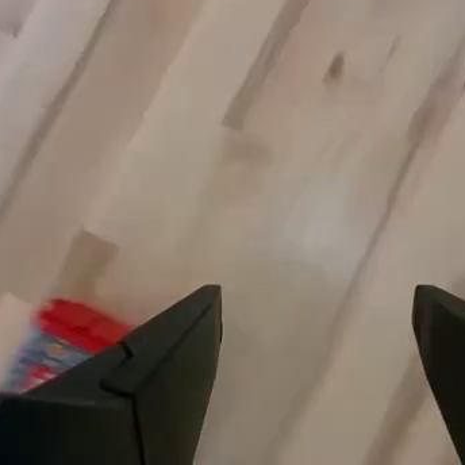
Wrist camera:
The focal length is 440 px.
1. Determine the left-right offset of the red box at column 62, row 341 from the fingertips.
11.8 cm left, approximately.
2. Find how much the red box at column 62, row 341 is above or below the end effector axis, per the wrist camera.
Jog 7.1 cm down.
